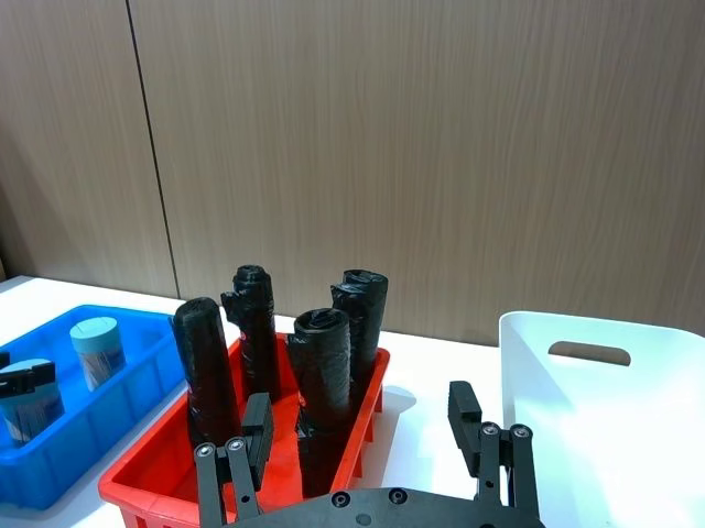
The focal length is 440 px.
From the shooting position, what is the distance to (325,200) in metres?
0.609

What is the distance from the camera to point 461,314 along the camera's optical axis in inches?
23.98

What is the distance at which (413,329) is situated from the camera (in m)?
0.641

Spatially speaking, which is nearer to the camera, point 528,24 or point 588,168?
point 528,24

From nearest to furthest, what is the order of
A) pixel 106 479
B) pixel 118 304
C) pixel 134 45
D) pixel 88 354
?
pixel 106 479
pixel 88 354
pixel 134 45
pixel 118 304

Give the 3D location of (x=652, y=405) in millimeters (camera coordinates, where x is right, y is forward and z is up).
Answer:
(308, 439, -144)

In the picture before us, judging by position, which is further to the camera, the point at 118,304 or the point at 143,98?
the point at 118,304

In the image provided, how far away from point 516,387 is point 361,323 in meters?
0.201

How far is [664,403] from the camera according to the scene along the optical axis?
432 millimetres

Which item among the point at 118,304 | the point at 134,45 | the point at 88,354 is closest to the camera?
the point at 88,354

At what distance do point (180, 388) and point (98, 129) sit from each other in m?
0.441

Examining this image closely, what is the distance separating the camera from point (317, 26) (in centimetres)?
53.2

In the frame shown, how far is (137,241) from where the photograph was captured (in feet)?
2.416

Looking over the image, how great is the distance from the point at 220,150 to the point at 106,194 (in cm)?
24.3

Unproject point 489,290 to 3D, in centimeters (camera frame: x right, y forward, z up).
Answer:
(18.6, 58.4, -3.6)

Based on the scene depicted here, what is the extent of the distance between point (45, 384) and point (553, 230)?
0.567 meters

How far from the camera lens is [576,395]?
0.465 meters

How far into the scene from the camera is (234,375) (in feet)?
1.550

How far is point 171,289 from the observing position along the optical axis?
2.465 feet

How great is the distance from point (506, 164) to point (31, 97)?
740 mm

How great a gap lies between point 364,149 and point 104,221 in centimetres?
48.3

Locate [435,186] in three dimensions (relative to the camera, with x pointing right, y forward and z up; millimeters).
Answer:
(108, 556, 100)
